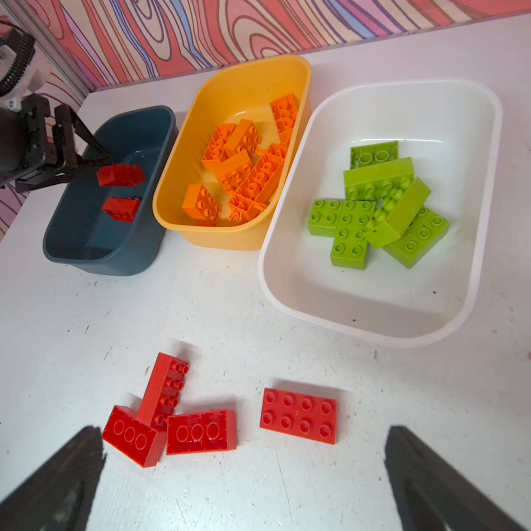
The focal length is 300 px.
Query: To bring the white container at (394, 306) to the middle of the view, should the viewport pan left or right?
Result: right
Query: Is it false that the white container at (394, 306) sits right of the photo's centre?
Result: no
